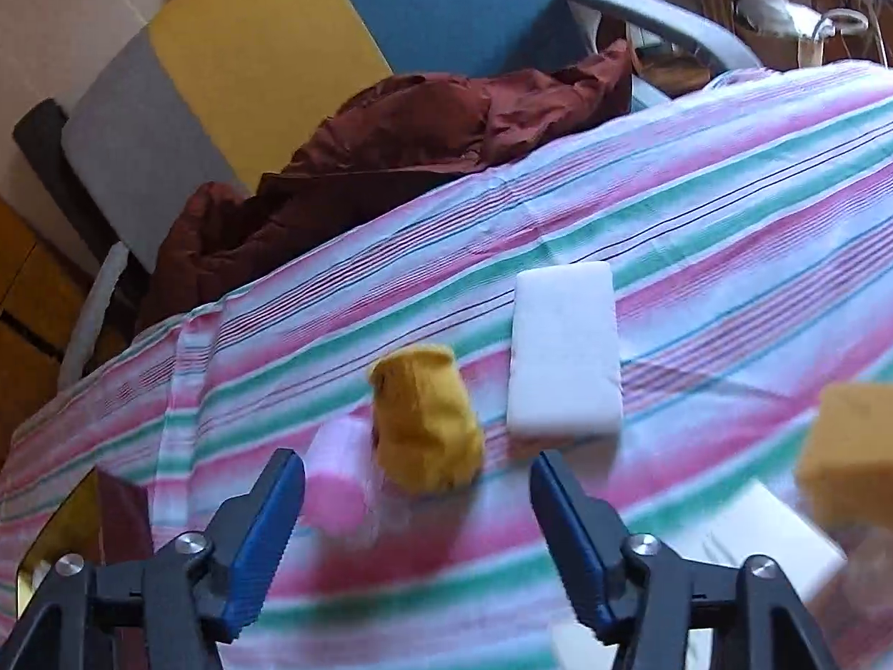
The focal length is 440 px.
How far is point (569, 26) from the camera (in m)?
0.644
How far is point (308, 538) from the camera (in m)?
0.236
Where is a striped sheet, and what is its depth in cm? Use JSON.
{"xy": [756, 244], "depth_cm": 20.7}
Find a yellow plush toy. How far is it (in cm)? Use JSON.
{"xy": [431, 440], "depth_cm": 18.1}
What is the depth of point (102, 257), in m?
0.981
